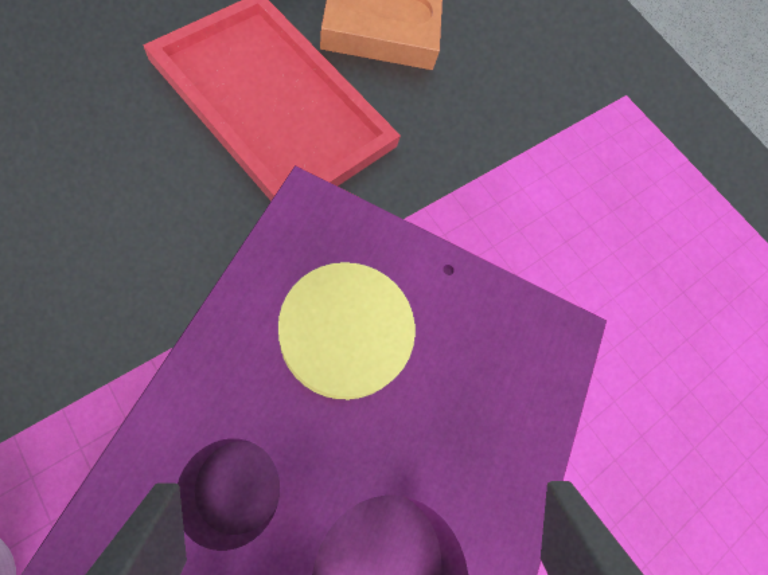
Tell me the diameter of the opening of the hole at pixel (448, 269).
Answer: about 0.2 in
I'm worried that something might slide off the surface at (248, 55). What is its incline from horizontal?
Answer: about 0 degrees
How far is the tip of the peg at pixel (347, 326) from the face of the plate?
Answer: about 0.3 in
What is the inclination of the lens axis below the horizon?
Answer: about 68 degrees
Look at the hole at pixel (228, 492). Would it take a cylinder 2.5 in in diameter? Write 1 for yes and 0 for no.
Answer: 0
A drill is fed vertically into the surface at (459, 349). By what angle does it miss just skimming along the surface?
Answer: about 90 degrees
